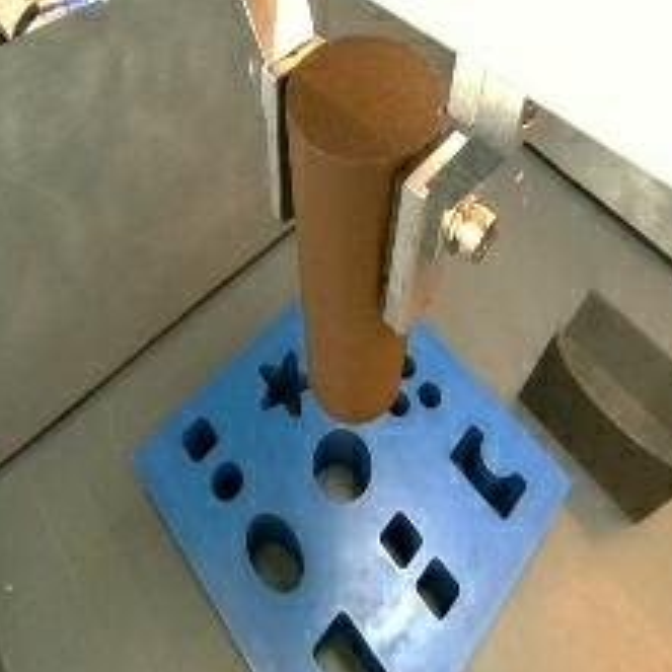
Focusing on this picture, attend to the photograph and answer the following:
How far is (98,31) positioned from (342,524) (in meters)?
0.35

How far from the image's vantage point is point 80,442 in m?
0.39

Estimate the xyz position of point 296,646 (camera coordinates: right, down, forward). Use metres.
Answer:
(-0.025, 0.144, 0.292)

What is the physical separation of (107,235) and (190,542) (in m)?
0.22

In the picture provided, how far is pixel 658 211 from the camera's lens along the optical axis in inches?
22.51

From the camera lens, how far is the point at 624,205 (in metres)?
0.57

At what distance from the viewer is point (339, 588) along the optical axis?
1.014 feet

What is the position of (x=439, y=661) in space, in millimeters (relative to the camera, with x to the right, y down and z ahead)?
(64, 152, 295)

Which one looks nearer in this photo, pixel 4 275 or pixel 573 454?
pixel 4 275

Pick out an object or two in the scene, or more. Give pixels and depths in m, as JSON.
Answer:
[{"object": "dark olive block", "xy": [615, 396], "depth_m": 0.447}, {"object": "blue block", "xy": [229, 451], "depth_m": 0.345}]

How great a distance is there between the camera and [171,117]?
0.43m

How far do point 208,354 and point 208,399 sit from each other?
8.1 centimetres

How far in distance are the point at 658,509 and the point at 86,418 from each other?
48.8cm

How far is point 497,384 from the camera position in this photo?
1.472 feet

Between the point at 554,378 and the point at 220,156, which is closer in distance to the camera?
the point at 554,378

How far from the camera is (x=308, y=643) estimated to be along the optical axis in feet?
0.96

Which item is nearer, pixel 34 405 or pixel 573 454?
pixel 34 405

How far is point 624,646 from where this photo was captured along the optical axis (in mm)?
357
